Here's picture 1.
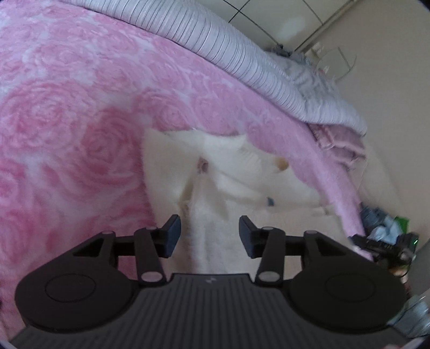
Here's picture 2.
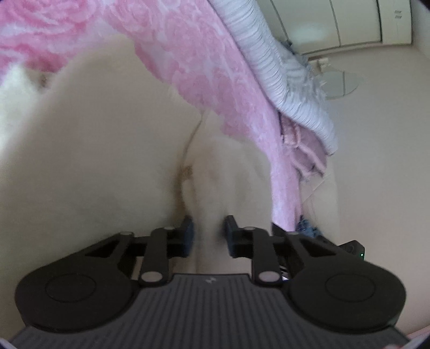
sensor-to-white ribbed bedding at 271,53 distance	592 mm
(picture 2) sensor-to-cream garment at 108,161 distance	126 mm
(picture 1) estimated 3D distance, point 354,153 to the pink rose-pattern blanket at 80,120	1330 mm
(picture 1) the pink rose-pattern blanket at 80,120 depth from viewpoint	185 mm
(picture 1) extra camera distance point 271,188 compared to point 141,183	140 mm
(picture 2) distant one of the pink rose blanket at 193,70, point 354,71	point 354,71
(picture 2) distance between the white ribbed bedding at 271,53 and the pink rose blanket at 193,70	462 mm
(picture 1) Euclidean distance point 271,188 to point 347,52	2014 mm
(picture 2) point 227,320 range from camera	44 mm
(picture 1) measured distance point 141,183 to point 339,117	999 mm
